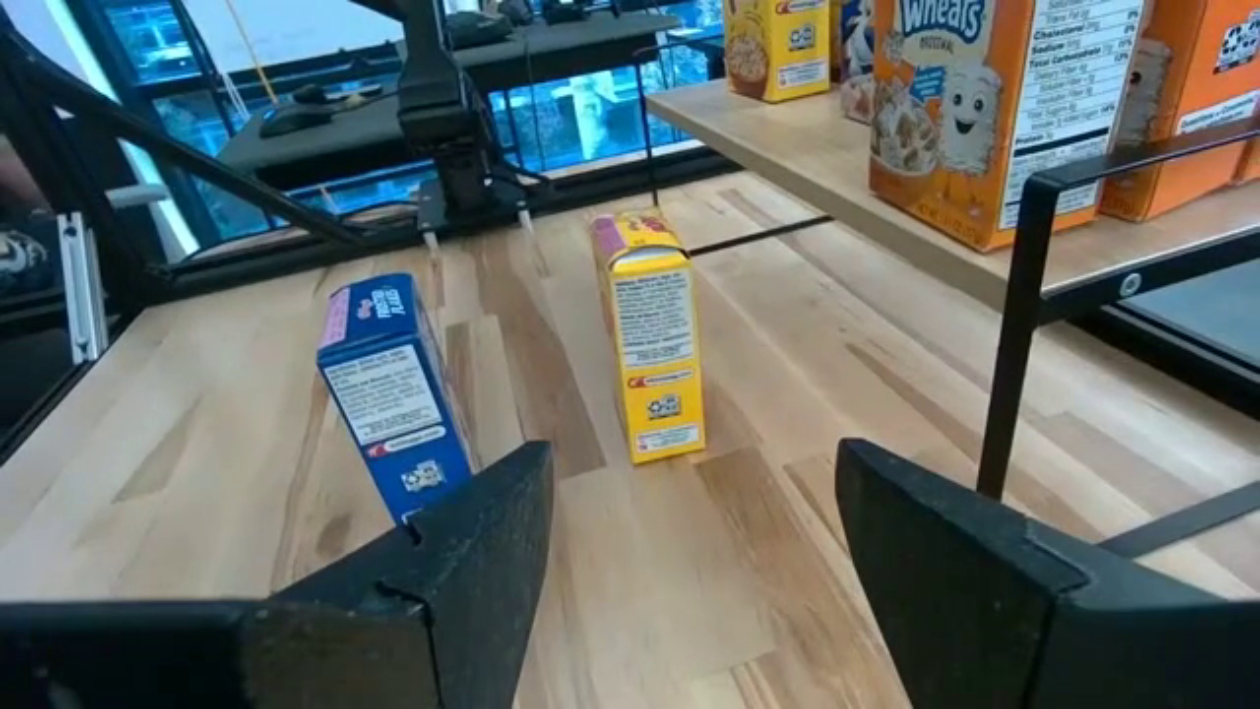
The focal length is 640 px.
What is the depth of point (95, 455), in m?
0.448
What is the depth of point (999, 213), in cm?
19.6
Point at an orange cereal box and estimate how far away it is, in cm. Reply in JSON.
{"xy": [999, 71], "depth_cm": 18.0}
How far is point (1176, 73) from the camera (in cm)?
18.6
